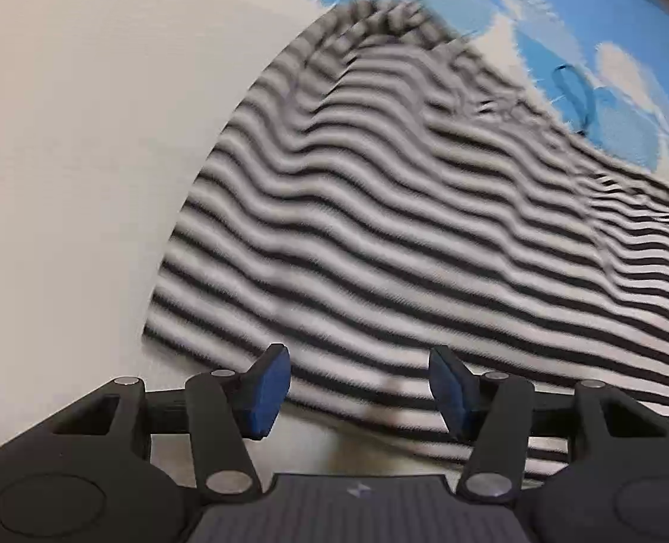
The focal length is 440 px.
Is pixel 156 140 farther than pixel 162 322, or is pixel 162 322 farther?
pixel 156 140

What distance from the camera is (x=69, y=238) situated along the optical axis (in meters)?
0.207

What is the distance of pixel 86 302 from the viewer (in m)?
0.200

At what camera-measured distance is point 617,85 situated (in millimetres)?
479

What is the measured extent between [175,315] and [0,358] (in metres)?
0.101

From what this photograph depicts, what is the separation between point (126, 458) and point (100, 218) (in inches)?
7.44

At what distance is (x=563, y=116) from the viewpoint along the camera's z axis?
1.304ft

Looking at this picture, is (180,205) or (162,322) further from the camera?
(180,205)

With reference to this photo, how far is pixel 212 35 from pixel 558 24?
477 mm

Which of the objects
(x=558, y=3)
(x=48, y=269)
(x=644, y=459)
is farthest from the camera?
(x=558, y=3)

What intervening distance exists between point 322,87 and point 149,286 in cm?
15.1

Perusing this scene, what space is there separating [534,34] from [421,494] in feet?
1.793

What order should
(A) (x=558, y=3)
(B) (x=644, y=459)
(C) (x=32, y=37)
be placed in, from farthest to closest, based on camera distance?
1. (A) (x=558, y=3)
2. (C) (x=32, y=37)
3. (B) (x=644, y=459)

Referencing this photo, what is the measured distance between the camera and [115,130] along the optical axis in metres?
0.235

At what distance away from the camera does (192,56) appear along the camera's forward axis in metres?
0.268

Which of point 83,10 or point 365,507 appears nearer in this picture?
point 365,507

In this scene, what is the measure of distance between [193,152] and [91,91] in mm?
86

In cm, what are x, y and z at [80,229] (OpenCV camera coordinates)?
(-13.9, -2.1, 21.1)

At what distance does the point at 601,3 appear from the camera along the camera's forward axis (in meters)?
0.588

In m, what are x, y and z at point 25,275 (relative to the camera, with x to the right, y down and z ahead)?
(-0.164, 0.005, 0.192)

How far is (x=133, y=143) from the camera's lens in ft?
0.775

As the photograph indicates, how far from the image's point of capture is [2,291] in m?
0.184

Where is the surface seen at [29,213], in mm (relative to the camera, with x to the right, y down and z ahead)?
(-172, -29, 202)
